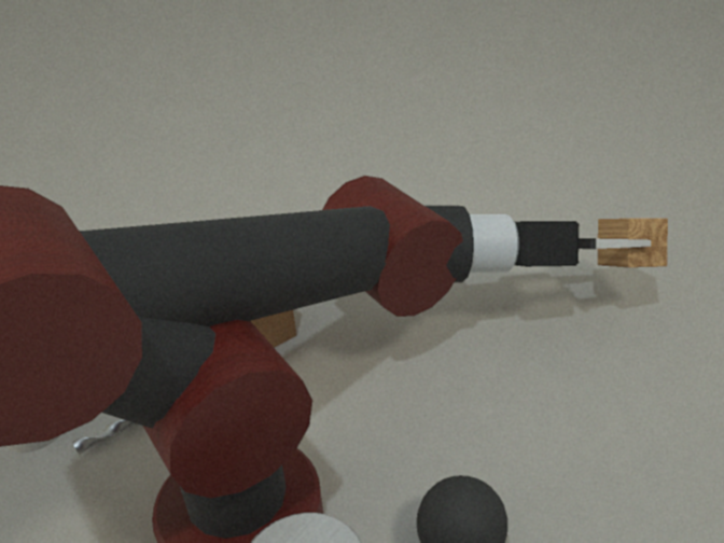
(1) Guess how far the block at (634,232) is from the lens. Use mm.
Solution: 671 millimetres.
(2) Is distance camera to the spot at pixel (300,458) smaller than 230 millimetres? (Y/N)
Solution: N.
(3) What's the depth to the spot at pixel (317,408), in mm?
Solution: 657 millimetres.
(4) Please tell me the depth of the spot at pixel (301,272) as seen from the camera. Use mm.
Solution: 499 millimetres.
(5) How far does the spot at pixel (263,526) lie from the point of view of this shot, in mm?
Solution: 517 millimetres.
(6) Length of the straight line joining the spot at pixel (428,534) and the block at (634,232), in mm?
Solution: 360 millimetres.
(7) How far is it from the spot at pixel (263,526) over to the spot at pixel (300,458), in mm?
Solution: 65 millimetres.
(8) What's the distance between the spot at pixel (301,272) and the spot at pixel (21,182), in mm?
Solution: 730 millimetres.
